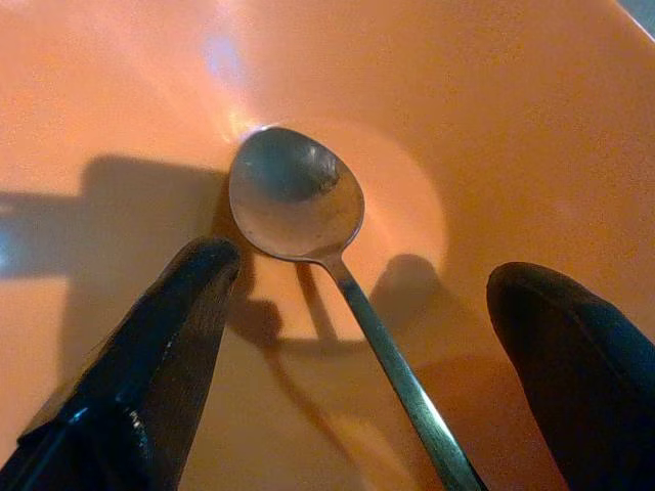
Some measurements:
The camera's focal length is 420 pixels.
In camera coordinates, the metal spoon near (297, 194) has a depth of 13.5 cm.
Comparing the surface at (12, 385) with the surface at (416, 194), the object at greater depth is the surface at (416, 194).
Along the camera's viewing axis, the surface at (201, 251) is 8.8 cm out.
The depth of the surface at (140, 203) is 12.1 cm.
